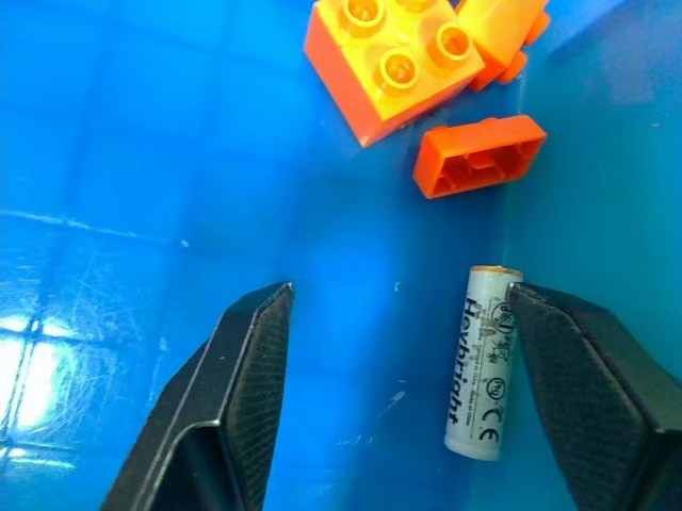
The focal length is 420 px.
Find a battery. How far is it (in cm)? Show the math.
Position in the image: (486, 362)
Endpoints: (470, 458), (495, 266)
Size in pixels = √((495 − 470)² + (458 − 266)²) = 194 px
True size ≈ 5.2 cm
Distance = focal length × true size / size in pixels = 420 × 5.2 / 194 = 11.3 cm
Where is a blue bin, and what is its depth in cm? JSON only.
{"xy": [128, 159], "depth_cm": 11.4}
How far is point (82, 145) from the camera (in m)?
0.11
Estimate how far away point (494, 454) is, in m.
0.11
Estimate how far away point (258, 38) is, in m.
0.12
